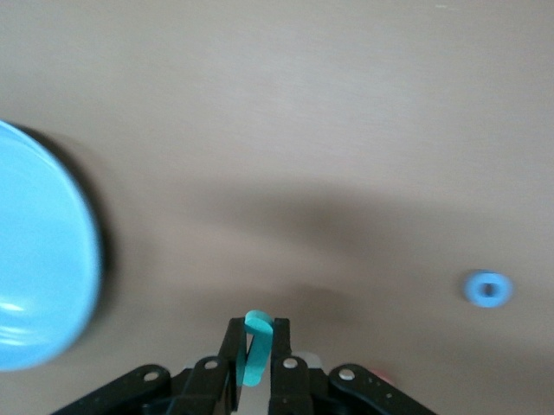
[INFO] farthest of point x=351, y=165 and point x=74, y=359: point x=74, y=359
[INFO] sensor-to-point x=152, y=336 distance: 10.6 in
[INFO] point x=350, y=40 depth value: 8.4 in
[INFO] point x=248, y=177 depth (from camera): 9.4 in
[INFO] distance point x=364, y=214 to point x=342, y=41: 4.5 in
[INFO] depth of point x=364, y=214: 9.1 in
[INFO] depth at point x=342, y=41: 8.4 in
